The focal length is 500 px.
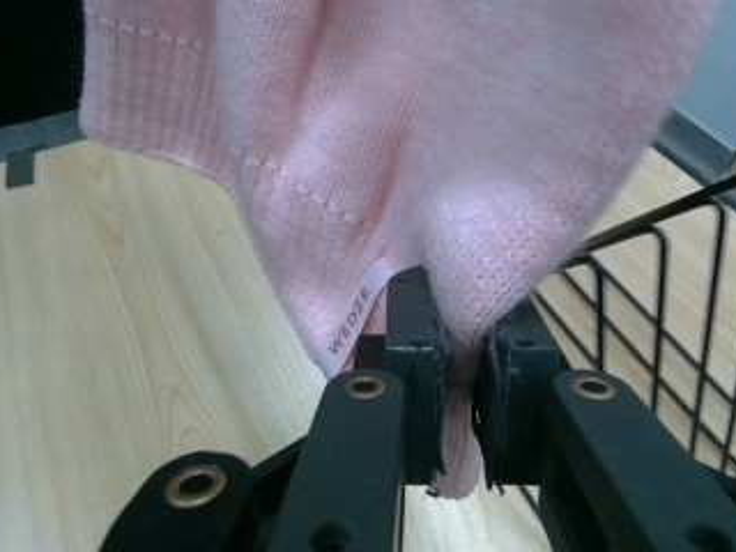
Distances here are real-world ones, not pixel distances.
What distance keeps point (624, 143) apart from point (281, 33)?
89 millimetres

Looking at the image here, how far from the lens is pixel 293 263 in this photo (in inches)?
6.55

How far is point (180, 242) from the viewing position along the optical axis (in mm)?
402

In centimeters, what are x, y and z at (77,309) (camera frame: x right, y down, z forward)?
(-20.3, 2.3, 36.6)

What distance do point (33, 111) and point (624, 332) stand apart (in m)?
1.51

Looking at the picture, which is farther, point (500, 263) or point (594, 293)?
point (594, 293)

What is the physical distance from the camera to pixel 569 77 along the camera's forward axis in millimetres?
77

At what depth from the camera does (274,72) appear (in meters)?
0.14

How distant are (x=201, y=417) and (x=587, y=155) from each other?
29.6cm

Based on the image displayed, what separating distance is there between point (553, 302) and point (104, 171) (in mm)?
392

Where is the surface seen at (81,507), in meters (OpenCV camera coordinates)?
(-0.157, 0.128, 0.288)

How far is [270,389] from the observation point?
1.072 feet

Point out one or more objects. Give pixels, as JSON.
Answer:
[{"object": "small white label", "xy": [353, 316]}]

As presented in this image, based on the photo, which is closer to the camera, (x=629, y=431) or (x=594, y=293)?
(x=629, y=431)

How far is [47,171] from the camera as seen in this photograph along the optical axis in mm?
453

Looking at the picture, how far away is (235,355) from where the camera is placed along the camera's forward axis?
0.34 m

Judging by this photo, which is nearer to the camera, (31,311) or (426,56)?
(426,56)

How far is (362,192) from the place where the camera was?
5.88 inches
